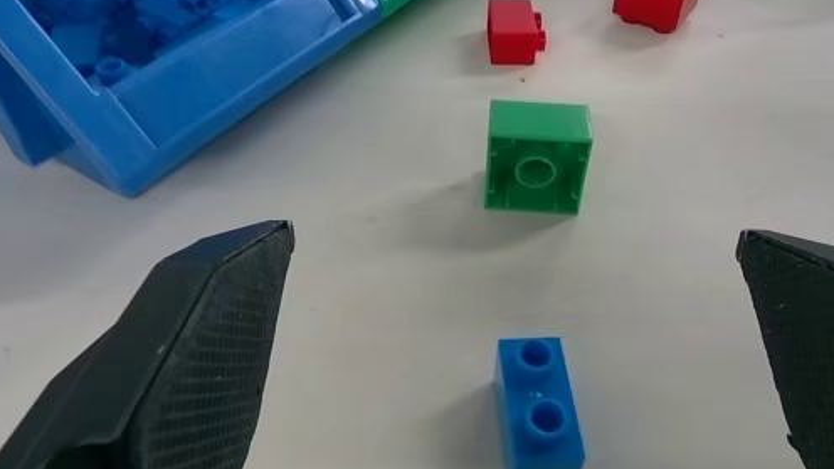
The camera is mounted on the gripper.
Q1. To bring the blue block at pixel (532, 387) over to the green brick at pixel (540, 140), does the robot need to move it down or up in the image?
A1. Up.

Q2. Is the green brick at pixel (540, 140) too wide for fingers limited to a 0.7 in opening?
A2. Yes.

